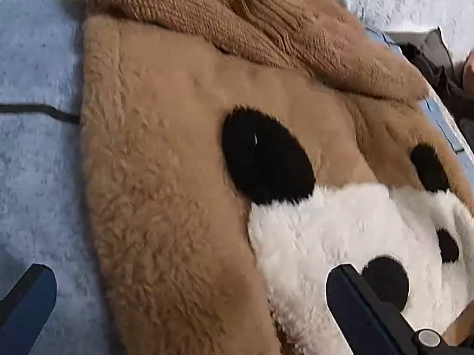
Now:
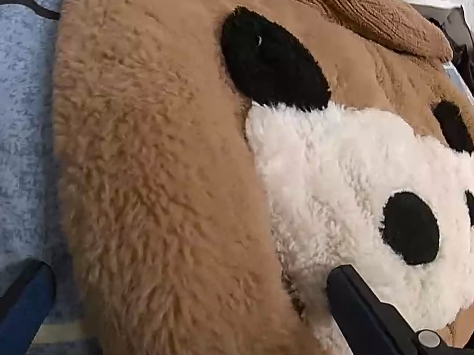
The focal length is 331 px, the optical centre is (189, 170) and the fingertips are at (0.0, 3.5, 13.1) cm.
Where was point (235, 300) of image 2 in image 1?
out of view
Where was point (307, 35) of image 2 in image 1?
[293, 111]
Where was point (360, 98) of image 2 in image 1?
[341, 172]
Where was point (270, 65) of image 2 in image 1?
[264, 162]
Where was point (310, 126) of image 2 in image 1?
[298, 218]
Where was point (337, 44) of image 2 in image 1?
[320, 115]
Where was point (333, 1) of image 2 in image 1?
[316, 64]
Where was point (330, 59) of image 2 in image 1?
[315, 136]
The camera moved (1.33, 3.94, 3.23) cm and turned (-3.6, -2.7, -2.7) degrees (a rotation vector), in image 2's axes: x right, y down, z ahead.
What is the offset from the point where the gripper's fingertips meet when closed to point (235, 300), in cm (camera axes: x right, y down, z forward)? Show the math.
In image 1: out of view, so can't triangulate
Depth by eye ≈ 8.4 cm
Right of the camera ≈ 1.2 cm
Down from the camera ≈ 3.5 cm
From the fingertips = (right, down, depth) − fingertips = (1.2, 3.5, 8.4) − (0.0, 3.5, 13.1) = (1.2, 0.0, -4.7) cm
Between the fingers? maybe
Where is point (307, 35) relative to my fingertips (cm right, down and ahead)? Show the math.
In image 1: (293, 111)
Lens distortion: too large to triangulate
Depth by eye ≈ 20.9 cm
Right of the camera ≈ 8.4 cm
Down from the camera ≈ -9.6 cm
From the fingertips = (right, down, depth) − fingertips = (8.4, -9.6, 20.9) − (0.0, 3.5, 13.1) = (8.4, -13.1, 7.8) cm
Between the fingers? no
